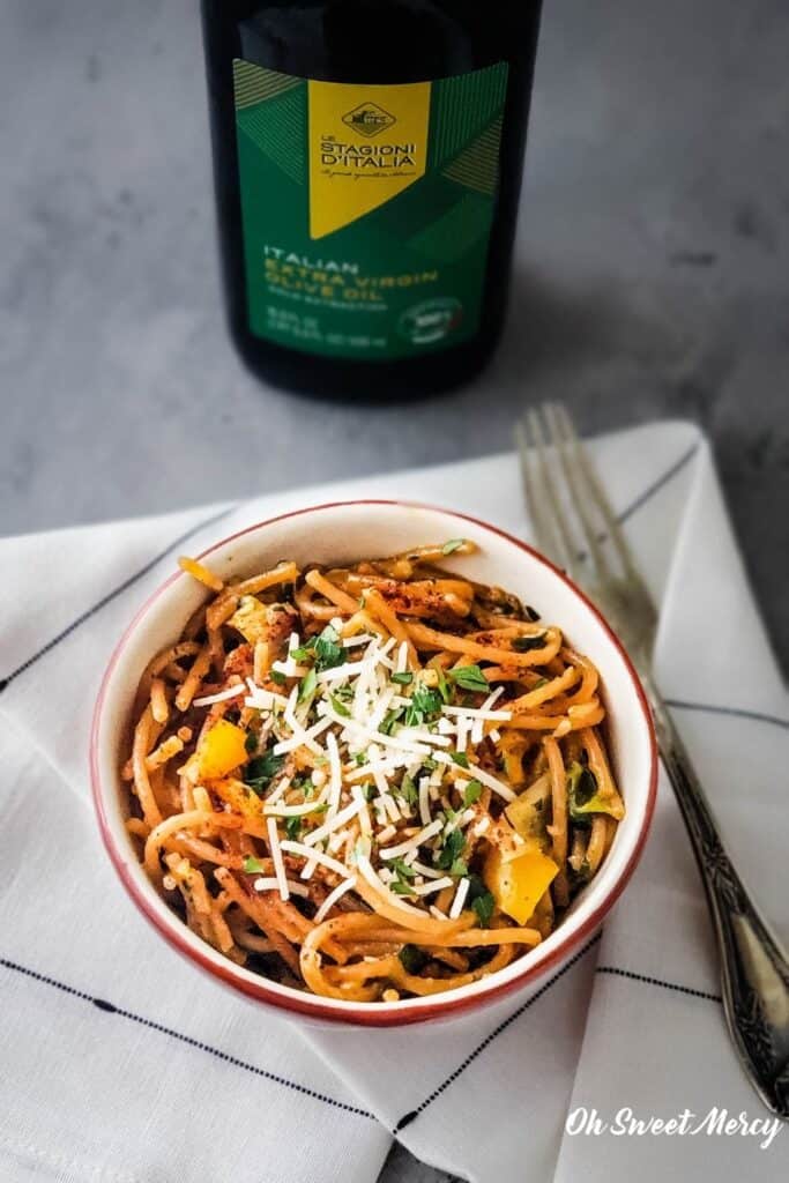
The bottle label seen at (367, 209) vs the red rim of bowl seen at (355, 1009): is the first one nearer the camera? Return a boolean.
False
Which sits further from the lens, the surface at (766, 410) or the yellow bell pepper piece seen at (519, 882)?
The surface at (766, 410).
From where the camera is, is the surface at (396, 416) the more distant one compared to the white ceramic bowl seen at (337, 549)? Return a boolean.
True
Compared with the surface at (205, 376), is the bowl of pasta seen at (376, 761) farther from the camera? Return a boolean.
False
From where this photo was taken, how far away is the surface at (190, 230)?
29.0 in.
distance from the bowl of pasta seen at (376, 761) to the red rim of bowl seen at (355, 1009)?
2.3 in.
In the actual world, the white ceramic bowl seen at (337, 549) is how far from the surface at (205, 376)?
6.5 in.
